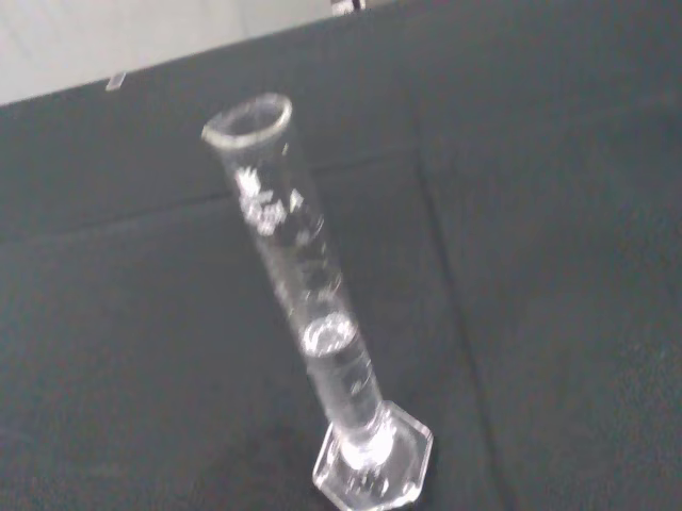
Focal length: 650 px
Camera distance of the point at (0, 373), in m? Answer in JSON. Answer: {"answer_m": 0.459}
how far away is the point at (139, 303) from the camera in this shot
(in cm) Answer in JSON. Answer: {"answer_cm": 48.0}
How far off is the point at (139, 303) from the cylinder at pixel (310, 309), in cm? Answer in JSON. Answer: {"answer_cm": 26.3}
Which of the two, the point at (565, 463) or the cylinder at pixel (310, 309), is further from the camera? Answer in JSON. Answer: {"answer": "point at (565, 463)"}
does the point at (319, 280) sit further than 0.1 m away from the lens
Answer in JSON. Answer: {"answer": true}
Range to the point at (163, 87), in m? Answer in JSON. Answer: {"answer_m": 0.774}
